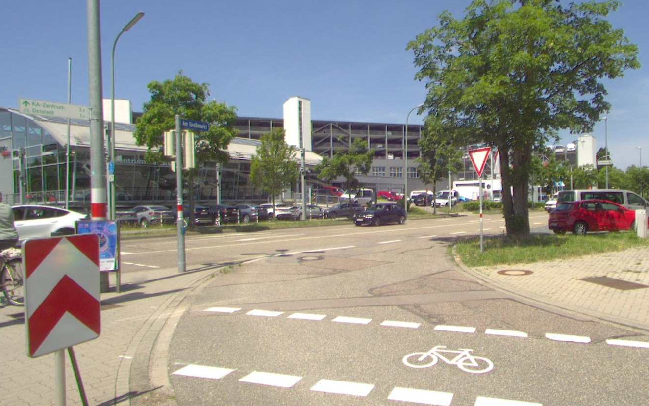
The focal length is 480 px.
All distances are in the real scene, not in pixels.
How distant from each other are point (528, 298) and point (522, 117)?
6111 millimetres

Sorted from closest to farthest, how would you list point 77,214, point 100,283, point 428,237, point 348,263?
point 100,283
point 348,263
point 77,214
point 428,237

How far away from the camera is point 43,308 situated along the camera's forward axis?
7.78 meters

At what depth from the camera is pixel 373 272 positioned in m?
11.0

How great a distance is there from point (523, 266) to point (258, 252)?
332 inches

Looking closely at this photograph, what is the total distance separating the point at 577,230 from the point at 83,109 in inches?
673

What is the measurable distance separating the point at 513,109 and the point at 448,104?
2128 mm

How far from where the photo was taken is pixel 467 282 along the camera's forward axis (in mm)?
9482

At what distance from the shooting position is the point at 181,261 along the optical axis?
1383 cm

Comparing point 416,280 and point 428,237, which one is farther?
point 428,237

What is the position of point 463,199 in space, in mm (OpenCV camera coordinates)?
(18975, -496, 63777)

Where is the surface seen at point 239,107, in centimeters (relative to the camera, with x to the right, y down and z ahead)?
(-438, -485, 2613)

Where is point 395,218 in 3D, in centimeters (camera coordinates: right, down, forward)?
(476, 100, 3175)

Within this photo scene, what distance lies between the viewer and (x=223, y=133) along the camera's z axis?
24.9 m

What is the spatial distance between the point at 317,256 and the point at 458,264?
13.4ft

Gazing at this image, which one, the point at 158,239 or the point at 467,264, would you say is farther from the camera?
the point at 158,239

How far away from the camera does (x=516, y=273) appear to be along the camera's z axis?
10.1m

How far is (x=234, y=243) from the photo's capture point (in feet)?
64.6

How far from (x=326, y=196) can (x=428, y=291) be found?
44592 mm

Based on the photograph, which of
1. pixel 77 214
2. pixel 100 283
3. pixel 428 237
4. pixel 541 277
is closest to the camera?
pixel 100 283

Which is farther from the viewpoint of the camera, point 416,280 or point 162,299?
point 416,280

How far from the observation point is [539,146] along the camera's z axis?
541 inches

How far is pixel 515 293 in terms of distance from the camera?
825cm
